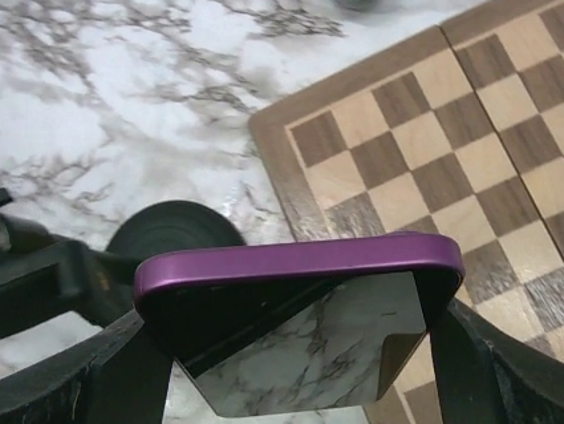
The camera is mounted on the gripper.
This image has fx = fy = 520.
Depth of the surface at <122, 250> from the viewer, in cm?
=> 37.5
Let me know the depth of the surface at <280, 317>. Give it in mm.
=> 118
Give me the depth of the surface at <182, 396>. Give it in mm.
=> 359
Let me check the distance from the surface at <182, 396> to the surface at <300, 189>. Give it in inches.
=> 6.4
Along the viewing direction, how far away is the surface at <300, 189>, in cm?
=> 34.3
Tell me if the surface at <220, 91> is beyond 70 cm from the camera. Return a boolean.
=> False
